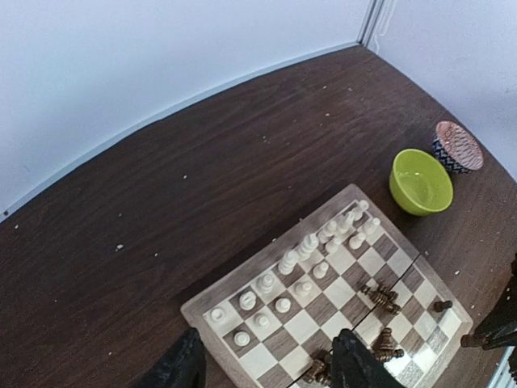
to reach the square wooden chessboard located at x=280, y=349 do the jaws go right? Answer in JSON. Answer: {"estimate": true}
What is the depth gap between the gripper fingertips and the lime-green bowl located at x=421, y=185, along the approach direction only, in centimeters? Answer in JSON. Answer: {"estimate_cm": 32.4}
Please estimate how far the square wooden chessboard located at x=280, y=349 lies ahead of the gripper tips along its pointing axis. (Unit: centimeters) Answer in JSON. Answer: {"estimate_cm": 11.4}
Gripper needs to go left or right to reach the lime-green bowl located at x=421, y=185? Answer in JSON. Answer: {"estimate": "right"}
